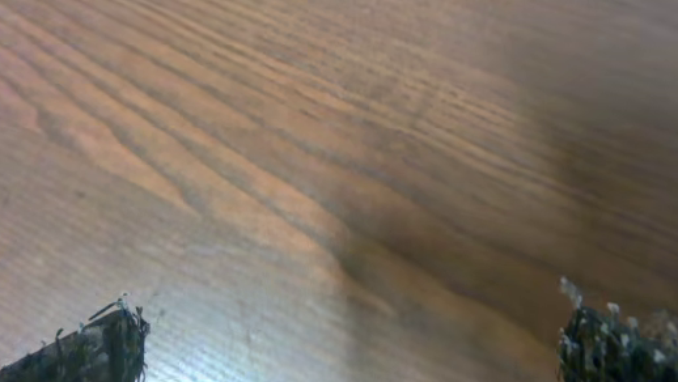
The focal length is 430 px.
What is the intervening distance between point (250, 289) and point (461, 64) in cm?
15.2

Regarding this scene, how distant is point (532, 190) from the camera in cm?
19.6

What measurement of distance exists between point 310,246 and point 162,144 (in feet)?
0.301

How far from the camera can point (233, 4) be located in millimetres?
236

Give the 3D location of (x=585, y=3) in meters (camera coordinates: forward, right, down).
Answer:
(0.223, 0.131, -0.100)

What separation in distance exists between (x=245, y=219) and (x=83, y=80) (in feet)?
0.397

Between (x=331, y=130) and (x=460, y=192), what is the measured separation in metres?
0.069

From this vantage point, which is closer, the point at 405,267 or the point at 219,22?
the point at 405,267

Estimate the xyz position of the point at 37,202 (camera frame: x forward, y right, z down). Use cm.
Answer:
(20.9, -14.9, 0.5)

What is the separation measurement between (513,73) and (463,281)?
0.355 feet

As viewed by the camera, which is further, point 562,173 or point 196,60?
point 196,60

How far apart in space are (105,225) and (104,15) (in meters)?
0.123

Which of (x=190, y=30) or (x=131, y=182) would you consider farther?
(x=190, y=30)

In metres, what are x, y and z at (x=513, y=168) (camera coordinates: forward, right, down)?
(0.199, 0.083, -0.011)

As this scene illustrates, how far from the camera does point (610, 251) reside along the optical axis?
186 millimetres

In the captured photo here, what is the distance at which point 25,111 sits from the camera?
22.4 centimetres

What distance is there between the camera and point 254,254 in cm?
19.5

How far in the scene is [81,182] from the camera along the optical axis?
21.0 centimetres

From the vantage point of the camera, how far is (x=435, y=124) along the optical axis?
8.19 inches

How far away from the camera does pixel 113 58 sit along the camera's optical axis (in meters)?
0.230

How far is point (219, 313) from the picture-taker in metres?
0.189
